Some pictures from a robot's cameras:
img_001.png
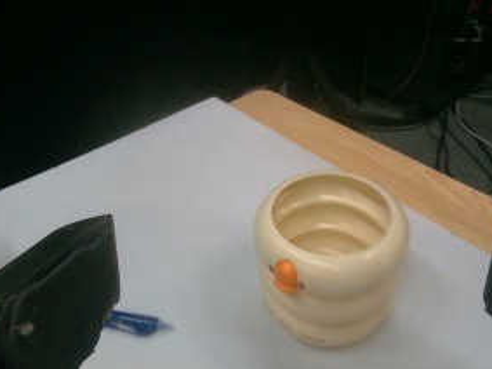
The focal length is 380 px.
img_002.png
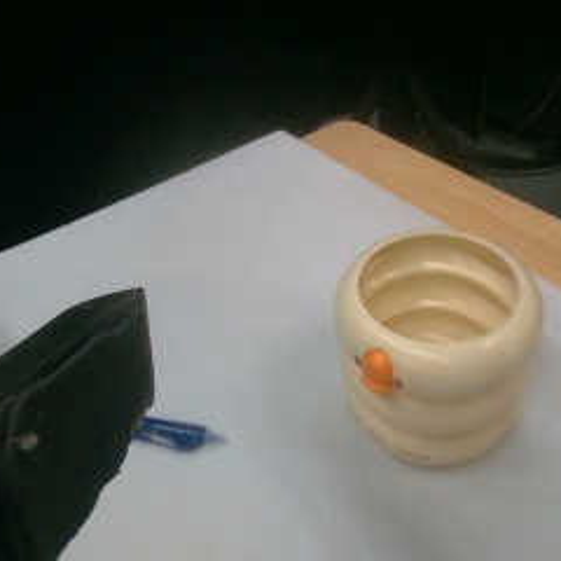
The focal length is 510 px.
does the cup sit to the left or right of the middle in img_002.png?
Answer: right
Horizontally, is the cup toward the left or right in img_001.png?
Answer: right
